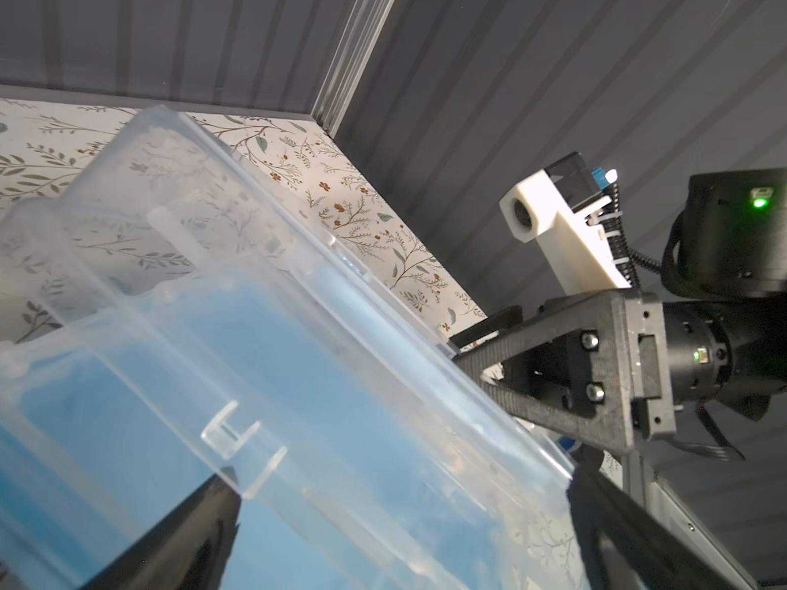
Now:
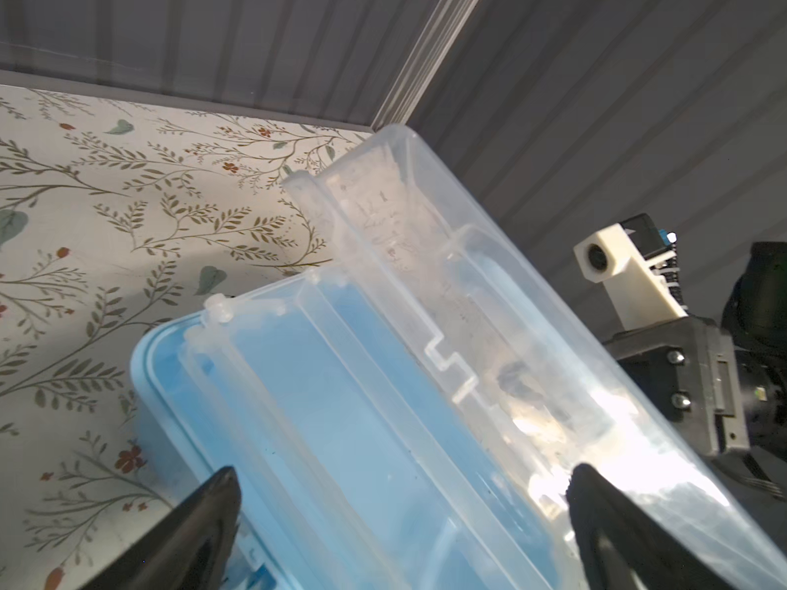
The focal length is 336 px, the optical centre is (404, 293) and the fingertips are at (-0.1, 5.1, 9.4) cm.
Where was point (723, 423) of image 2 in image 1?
[647, 407]
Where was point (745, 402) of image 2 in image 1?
[681, 371]
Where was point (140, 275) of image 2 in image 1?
[17, 299]
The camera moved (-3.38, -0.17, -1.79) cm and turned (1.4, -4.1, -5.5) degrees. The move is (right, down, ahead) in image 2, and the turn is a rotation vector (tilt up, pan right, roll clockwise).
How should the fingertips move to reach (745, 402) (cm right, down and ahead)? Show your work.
Match in image 1: (681, 371)
Lens distortion: small
With the camera's turn undone = (681, 371) rotated by (-1.4, 4.1, 5.5) degrees = (716, 414)
Parallax in x = 716 - 745 = -29 px
Pixels from centre = 716 - 404 = 312 px
Depth = (focal length * move right - pixels from centre * move ahead) / parallax = (336 * (-3.38) - 312 * (-1.79)) / (-29) = (-1135.68 - (-558.48)) / (-29) = -577.2 / (-29) = 19.9 cm
Right of the camera ~ 20.3 cm
Down from the camera ~ 6.1 cm
From the fingertips = (right, down, depth) - fingertips = (20.3, 6.1, 19.9) - (-0.1, 5.1, 9.4) = (20.4, 1.0, 10.5) cm
Between the fingers? no
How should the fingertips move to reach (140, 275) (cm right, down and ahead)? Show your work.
Match in image 1: (17, 299)
Lens distortion: small
With the camera's turn undone = (17, 299) rotated by (-1.4, 4.1, 5.5) degrees = (70, 273)
Parallax in x = 70 - 140 = -70 px
Pixels from centre = 70 - 404 = -334 px
Depth = (focal length * move right - pixels from centre * move ahead) / parallax = (336 * (-3.38) - (-334) * (-1.79)) / (-70) = (-1135.68 - 597.86) / (-70) = -1733.54 / (-70) = 24.8 cm
Right of the camera ~ -19.6 cm
Down from the camera ~ -1.2 cm
From the fingertips = (right, down, depth) - fingertips = (-19.6, -1.2, 24.8) - (-0.1, 5.1, 9.4) = (-19.5, -6.3, 15.4) cm
Between the fingers? no
